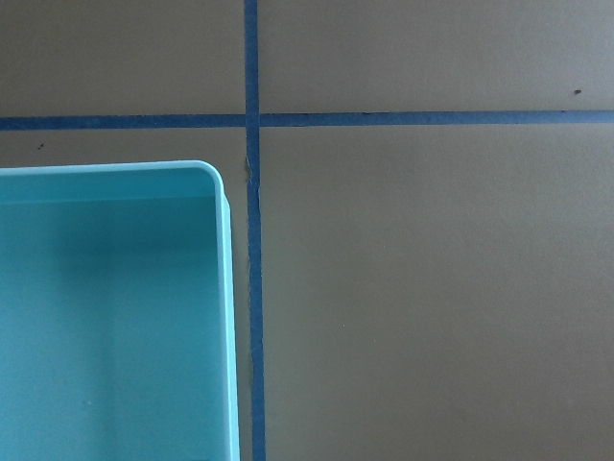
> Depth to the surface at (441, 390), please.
Maybe 35.0 cm.
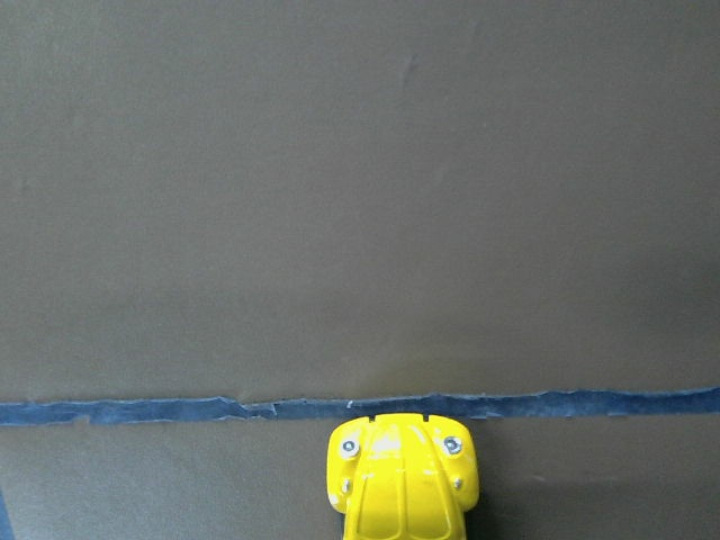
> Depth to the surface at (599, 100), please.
Maybe 14.9 cm.
